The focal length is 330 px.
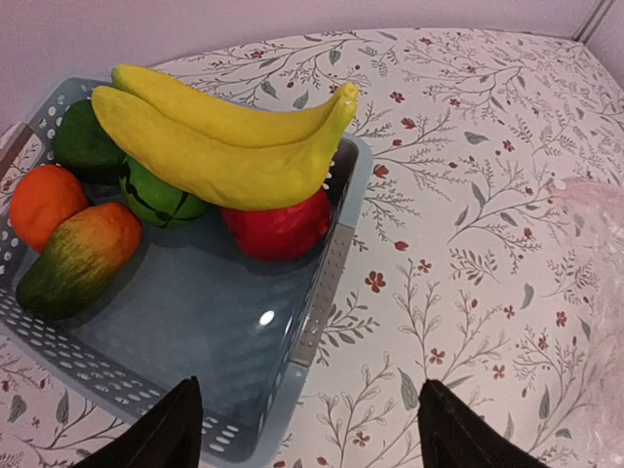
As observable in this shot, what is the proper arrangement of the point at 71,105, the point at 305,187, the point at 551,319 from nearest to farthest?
the point at 305,187 < the point at 71,105 < the point at 551,319

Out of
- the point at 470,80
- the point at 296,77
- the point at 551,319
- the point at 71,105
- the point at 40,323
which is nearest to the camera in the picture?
the point at 40,323

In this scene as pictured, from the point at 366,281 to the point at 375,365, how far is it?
0.219 ft

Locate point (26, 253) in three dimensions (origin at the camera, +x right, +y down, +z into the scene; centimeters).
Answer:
(-27.5, 2.3, 24.3)

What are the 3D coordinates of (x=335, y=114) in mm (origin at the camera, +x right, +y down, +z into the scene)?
(13, -54, 150)

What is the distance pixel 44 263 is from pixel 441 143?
374 millimetres

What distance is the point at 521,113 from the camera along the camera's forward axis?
0.358m

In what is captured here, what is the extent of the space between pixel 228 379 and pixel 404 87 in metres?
0.349

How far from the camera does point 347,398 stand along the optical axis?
0.223 meters

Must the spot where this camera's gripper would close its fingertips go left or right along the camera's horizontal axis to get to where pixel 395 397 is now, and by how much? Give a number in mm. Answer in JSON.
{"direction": "right", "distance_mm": 65}

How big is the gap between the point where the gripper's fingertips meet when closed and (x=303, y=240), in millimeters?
135

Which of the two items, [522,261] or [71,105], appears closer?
[71,105]

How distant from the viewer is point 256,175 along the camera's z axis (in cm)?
16.9

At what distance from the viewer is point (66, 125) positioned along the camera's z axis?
0.222 metres

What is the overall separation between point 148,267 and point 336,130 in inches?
7.57

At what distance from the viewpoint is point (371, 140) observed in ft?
1.039

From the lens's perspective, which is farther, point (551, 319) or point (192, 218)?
point (551, 319)

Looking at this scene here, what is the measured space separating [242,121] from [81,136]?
0.500 ft

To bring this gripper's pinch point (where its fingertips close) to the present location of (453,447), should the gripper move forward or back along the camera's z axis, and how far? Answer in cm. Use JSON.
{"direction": "back", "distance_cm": 2.8}

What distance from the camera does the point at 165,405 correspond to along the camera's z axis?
0.243ft

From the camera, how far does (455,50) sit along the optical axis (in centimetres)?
39.9

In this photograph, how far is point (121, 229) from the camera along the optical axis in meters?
0.217

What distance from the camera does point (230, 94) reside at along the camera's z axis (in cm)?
33.3

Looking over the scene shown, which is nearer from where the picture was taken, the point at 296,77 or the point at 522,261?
the point at 522,261

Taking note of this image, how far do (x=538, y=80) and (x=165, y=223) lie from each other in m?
0.542

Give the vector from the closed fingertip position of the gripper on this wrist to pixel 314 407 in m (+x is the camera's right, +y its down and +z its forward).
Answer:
(0.004, 0.077, 0.126)

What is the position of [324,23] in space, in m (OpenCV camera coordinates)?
(0.020, -0.278, 0.390)
